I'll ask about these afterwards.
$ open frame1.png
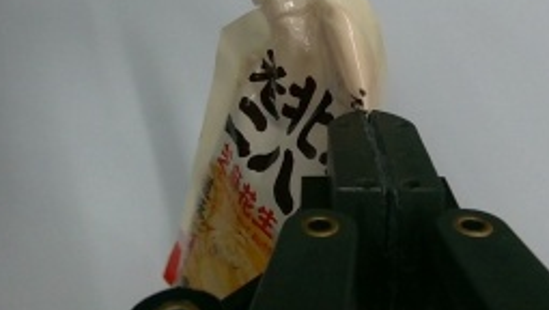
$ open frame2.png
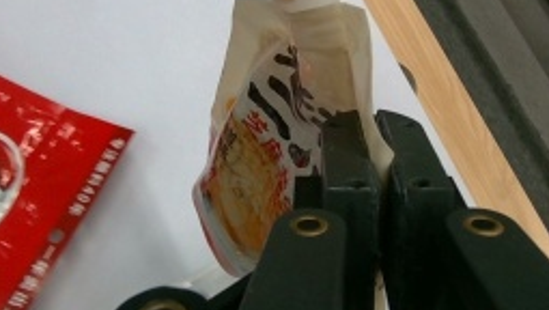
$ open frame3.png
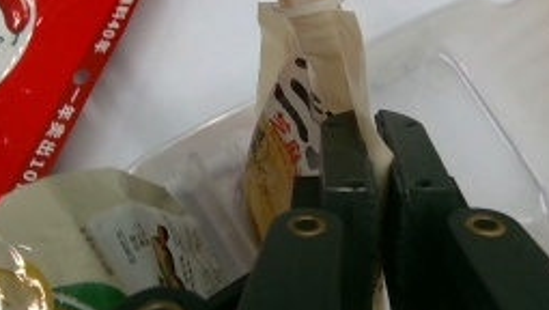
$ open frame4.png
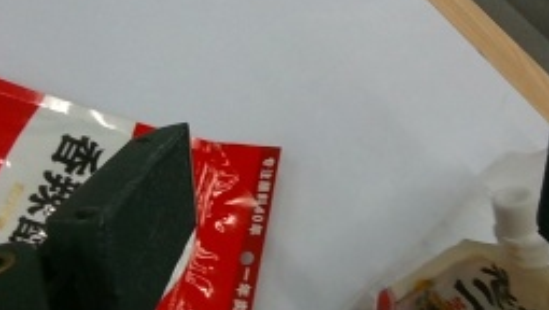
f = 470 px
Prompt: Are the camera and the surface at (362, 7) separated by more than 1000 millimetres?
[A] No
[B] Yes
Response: [A]

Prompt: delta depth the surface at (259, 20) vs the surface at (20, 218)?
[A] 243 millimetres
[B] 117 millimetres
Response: [B]

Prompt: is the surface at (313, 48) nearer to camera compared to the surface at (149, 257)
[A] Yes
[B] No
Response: [B]

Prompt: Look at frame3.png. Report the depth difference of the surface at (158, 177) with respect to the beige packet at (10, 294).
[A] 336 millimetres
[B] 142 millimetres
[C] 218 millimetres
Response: [B]

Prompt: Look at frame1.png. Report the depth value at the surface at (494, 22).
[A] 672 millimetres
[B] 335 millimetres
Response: [B]

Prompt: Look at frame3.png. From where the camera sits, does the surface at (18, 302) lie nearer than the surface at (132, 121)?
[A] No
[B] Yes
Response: [B]

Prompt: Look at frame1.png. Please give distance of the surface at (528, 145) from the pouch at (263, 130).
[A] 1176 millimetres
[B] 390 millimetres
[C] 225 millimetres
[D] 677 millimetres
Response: [C]

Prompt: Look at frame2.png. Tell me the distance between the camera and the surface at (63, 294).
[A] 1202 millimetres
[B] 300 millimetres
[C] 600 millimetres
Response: [B]

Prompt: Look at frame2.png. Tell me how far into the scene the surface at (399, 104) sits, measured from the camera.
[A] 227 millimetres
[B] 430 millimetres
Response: [B]

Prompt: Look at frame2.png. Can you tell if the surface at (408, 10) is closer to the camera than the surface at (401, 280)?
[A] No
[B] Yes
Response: [A]

